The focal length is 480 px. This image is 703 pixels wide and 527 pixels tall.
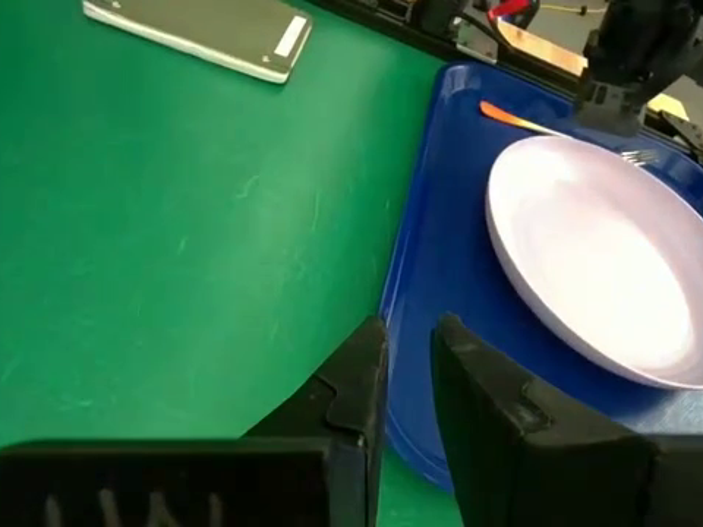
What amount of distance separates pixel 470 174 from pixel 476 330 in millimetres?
166

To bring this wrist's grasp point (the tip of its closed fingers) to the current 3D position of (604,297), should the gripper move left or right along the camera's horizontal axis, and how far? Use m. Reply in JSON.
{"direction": "right", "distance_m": 0.193}

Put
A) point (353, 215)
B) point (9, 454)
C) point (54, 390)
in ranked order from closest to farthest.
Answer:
point (9, 454) < point (54, 390) < point (353, 215)

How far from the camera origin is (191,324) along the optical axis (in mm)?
280

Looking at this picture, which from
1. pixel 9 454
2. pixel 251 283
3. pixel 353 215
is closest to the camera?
pixel 9 454

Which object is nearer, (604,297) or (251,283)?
(251,283)

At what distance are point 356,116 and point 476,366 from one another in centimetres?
39.3

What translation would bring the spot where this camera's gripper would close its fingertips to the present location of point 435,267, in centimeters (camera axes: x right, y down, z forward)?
(4.8, -1.5, 24.8)

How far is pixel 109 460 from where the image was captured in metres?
0.035

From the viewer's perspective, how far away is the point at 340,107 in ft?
1.444

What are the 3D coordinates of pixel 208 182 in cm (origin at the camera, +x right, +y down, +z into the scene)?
(-10.2, -5.8, 34.5)

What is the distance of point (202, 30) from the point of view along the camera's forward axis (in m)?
0.437

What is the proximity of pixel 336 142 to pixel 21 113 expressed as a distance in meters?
0.227

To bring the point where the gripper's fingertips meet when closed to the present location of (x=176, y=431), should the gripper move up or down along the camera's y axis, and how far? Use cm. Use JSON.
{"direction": "down", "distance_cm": 6.7}

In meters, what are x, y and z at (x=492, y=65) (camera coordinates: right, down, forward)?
(0.165, -0.231, 0.544)

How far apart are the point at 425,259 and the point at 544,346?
106 mm

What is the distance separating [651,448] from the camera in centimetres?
3.5

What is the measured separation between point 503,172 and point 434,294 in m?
0.137

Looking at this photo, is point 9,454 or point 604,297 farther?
point 604,297

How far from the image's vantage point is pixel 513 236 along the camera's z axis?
0.392 m

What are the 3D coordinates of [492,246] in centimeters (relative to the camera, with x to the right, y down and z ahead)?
(10.7, -1.3, 35.7)

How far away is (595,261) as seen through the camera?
1.331 ft

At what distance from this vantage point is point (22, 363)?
0.803 feet

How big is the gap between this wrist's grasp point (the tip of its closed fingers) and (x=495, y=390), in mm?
40

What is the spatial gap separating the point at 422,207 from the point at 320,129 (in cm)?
11.3

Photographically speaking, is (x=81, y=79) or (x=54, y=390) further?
(x=81, y=79)

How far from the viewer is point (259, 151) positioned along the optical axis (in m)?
0.377
